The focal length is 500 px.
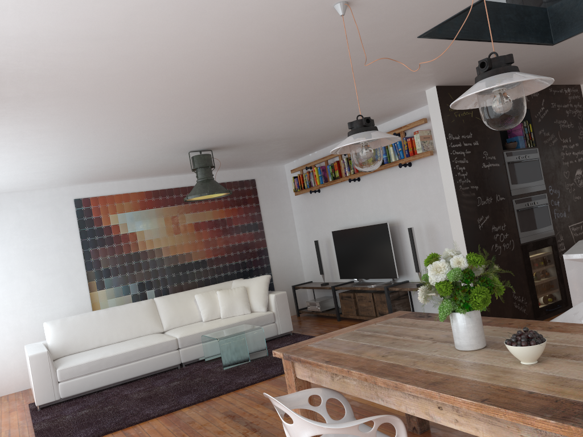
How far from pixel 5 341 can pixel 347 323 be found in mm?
4367

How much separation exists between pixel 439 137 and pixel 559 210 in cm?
182

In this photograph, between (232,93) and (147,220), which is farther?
(147,220)

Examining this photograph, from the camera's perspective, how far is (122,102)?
12.0 ft

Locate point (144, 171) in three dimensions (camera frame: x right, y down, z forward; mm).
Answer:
(-1968, -628, 6753)

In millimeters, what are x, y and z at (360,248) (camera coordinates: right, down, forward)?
(923, 402, 6793)

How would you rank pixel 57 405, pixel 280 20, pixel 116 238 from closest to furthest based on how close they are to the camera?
pixel 280 20 → pixel 57 405 → pixel 116 238

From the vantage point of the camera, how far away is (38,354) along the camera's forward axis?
519 centimetres

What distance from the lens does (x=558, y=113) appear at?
5.80 metres

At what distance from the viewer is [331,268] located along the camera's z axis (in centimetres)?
780

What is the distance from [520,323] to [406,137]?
3675 millimetres

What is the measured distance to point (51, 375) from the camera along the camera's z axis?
17.2ft

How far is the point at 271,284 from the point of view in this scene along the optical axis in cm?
819

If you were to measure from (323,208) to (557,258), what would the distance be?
335 cm

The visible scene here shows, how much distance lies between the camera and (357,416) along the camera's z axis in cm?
358

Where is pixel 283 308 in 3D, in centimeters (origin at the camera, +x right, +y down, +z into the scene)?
(-10, 118, 665)

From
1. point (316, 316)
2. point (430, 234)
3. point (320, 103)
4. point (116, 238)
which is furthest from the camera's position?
point (316, 316)

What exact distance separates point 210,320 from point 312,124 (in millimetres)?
2864

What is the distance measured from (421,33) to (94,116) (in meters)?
2.48

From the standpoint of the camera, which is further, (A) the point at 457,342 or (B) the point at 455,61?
(B) the point at 455,61

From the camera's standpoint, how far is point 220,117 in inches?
181

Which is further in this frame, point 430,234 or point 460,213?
point 430,234

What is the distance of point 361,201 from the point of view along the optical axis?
6.93m
